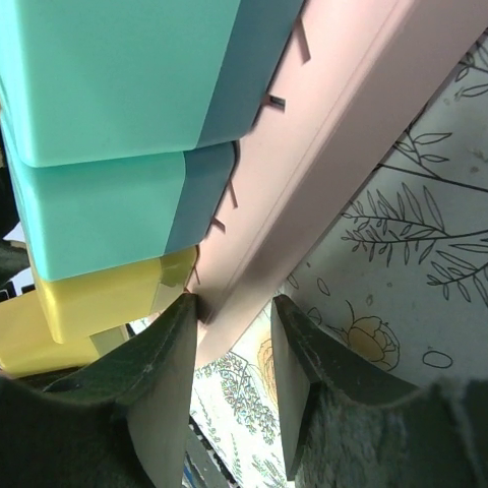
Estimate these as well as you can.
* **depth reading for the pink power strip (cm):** 6.5
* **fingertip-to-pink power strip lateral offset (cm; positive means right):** 2.1
